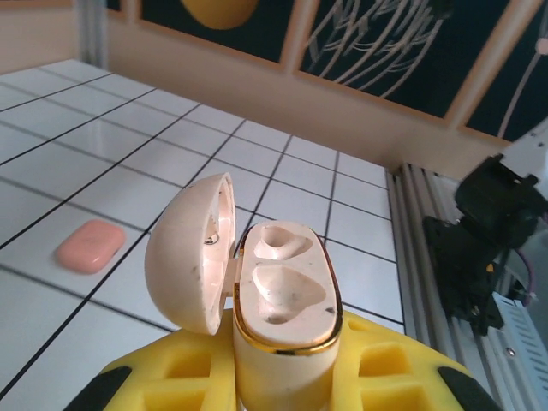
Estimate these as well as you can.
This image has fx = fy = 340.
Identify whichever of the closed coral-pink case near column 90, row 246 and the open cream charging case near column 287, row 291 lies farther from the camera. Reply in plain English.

Between the closed coral-pink case near column 90, row 246 and the open cream charging case near column 287, row 291, the more distant from the lens is the closed coral-pink case.

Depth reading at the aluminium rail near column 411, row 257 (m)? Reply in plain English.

The estimated depth of the aluminium rail near column 411, row 257 from the camera is 0.466 m.

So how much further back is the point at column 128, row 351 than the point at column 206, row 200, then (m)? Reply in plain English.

The front-to-back separation from the point at column 206, row 200 back to the point at column 128, row 351 is 0.192 m.

